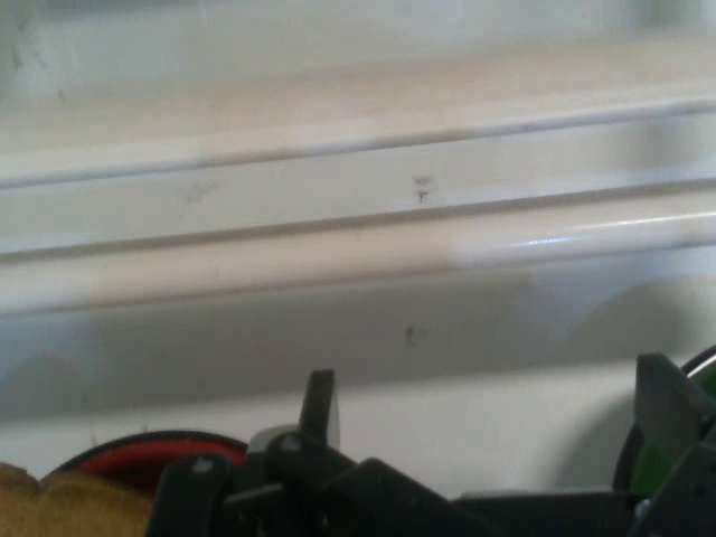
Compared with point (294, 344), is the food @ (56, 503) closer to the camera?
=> yes
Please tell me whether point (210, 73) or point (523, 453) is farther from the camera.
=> point (210, 73)
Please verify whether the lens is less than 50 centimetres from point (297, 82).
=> yes
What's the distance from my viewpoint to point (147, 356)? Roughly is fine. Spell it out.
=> thirty-two centimetres
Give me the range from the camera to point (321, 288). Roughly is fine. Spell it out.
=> thirty-two centimetres
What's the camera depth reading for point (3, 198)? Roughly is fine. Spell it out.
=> thirty-four centimetres
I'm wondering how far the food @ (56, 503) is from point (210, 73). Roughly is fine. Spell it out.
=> twenty-two centimetres
